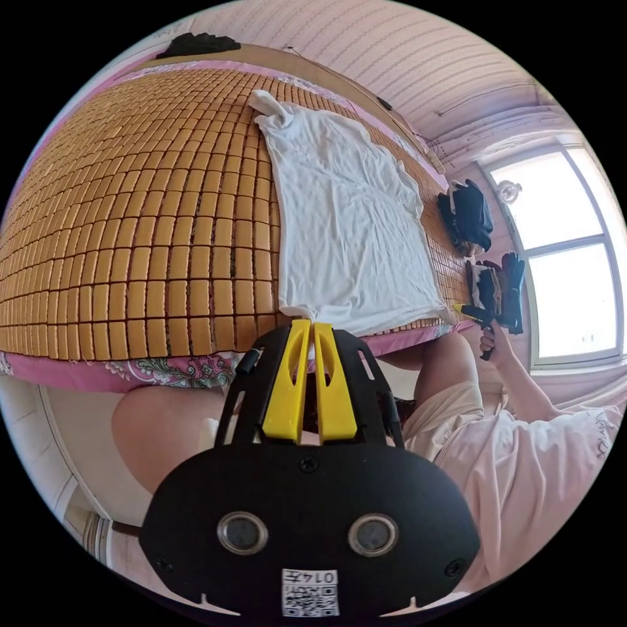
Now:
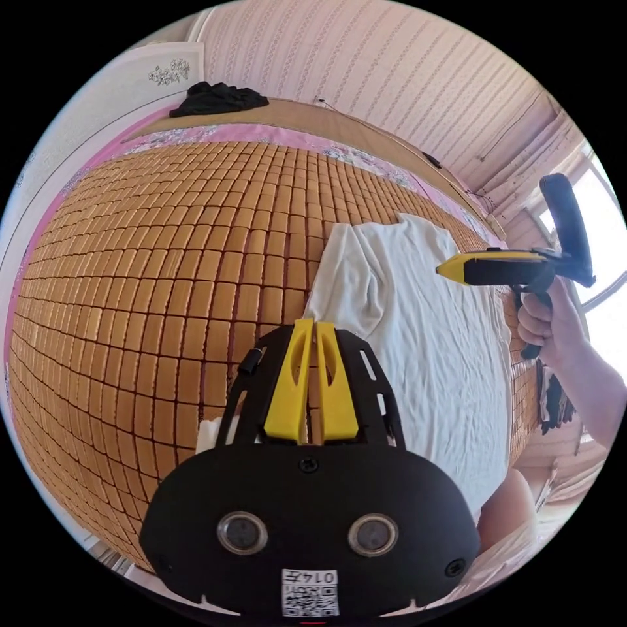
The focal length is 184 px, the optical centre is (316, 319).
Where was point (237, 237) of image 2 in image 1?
[182, 114]
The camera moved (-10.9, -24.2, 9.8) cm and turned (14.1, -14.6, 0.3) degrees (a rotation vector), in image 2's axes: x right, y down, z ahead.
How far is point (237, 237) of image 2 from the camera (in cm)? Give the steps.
Same point in image 1: (182, 114)
Lens distortion: too large to triangulate
Depth ~ 20.4 cm
